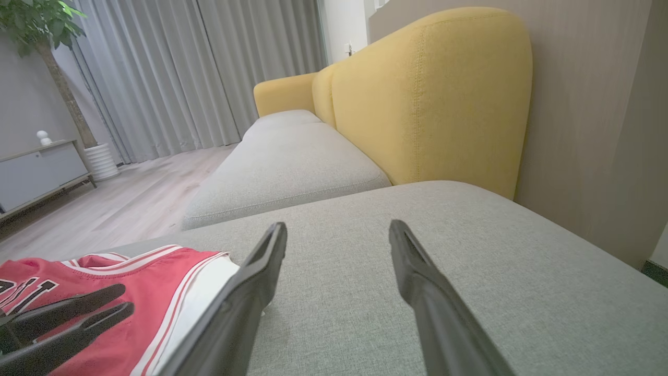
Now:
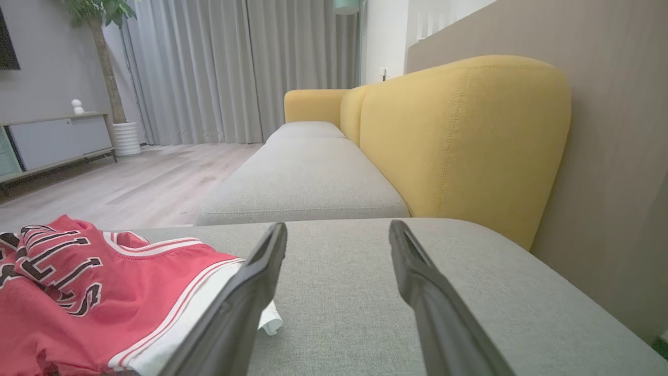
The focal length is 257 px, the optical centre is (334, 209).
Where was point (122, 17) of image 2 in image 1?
[70, 37]
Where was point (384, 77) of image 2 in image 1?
[350, 53]
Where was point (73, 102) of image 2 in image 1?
[38, 134]
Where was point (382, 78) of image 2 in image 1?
[348, 54]
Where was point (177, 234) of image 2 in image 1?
[160, 242]
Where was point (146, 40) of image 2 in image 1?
[100, 57]
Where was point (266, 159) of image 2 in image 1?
[243, 155]
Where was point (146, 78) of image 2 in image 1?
[109, 95]
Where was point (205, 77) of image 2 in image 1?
[168, 84]
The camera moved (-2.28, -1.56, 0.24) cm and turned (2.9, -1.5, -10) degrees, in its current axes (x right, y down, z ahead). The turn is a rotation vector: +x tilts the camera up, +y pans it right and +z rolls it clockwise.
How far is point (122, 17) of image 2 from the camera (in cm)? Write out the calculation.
Same point in image 1: (70, 37)
Lens distortion: too large to triangulate
Estimated depth ≈ 247.2 cm
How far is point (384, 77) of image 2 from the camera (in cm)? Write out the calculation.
Same point in image 1: (350, 53)
Lens distortion: small
Corrected for the turn = (350, 53) rotated by (-2.9, 1.5, 10) degrees = (381, 75)
Disparity in x = 381 - 384 = -3 px, too small to triangulate
Estimated depth ≈ 219.1 cm
